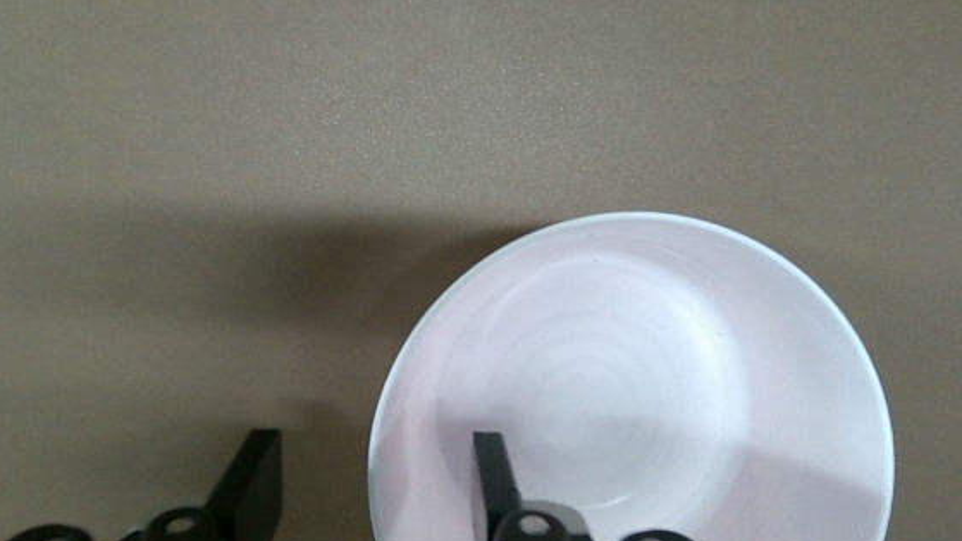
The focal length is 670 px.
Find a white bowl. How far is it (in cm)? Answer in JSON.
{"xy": [670, 379], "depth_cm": 18.7}
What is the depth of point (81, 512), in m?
0.190
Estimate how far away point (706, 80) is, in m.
0.183
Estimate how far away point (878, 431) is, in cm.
15.0
